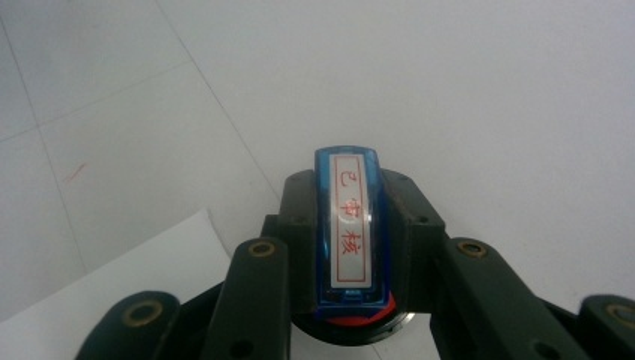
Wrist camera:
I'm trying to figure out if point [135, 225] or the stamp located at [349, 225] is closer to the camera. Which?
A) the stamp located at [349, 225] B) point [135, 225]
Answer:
A
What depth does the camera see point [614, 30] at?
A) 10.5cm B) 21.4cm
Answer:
B
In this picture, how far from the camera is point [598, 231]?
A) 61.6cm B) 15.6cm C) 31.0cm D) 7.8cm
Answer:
B
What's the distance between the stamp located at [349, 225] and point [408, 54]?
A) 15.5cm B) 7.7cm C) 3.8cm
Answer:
A
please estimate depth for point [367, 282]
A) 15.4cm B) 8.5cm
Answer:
B
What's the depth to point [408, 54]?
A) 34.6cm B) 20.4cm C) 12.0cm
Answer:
B
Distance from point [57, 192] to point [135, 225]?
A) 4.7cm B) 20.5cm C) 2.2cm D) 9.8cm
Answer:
A
